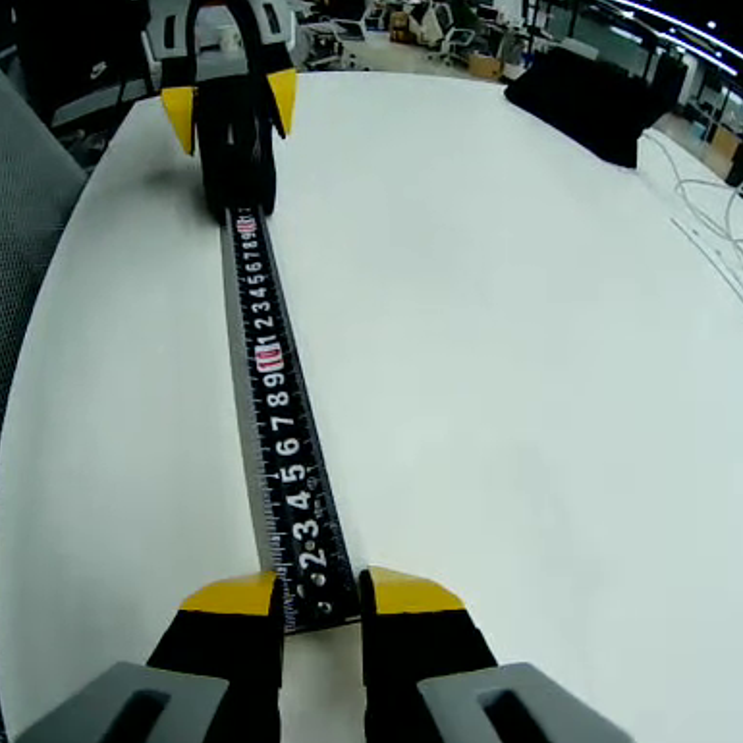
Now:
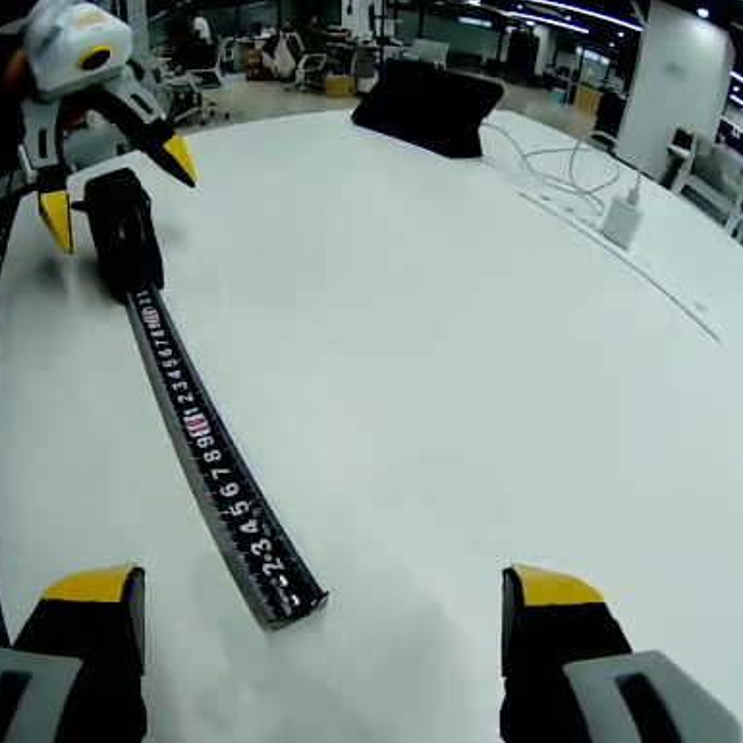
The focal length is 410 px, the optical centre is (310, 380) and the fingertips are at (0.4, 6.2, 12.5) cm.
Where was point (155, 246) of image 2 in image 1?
[270, 164]
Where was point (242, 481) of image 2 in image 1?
[305, 439]
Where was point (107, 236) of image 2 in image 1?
[213, 140]
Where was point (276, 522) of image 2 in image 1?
[332, 501]
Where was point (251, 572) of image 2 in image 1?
[284, 560]
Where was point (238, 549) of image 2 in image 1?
[276, 526]
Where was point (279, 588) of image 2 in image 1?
[312, 587]
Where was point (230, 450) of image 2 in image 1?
[300, 395]
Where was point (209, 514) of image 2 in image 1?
[252, 466]
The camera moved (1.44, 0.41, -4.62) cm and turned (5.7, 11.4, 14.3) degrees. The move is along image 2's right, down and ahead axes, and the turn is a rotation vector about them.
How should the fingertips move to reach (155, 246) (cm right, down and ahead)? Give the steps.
Match in image 1: (270, 164)
Lens distortion: too large to triangulate
Depth by eye ≈ 26.9 cm
Right of the camera ≈ -11.1 cm
Down from the camera ≈ -9.7 cm
Offset = (right, down, depth) − fingertips = (-11.1, -9.7, 26.9) − (0.4, 6.2, 12.5) = (-11.5, -15.9, 14.4) cm
Between the fingers? no
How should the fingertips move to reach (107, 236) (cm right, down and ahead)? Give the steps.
Match in image 1: (213, 140)
Lens distortion: too large to triangulate
Depth by eye ≈ 25.3 cm
Right of the camera ≈ -14.4 cm
Down from the camera ≈ -10.2 cm
Offset = (right, down, depth) − fingertips = (-14.4, -10.2, 25.3) − (0.4, 6.2, 12.5) = (-14.8, -16.4, 12.8) cm
Between the fingers? no
